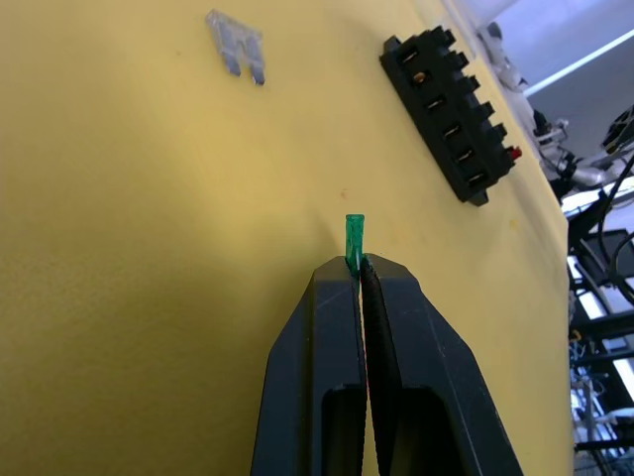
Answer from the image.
Has the spot at x=361, y=219 got more than 14 cm of space between it and the camera?
No.
which is deeper the spot at x=259, y=17 or the spot at x=48, y=154
The spot at x=259, y=17.
Find out if the spot at x=67, y=180 is farther than 20 cm from the camera
No.
Give an estimate of the distance between the spot at x=48, y=154 and the spot at x=88, y=50.
Approx. 3 cm.
Figure out whether the spot at x=442, y=187 or the spot at x=212, y=307 is nearer the camera.
The spot at x=212, y=307.
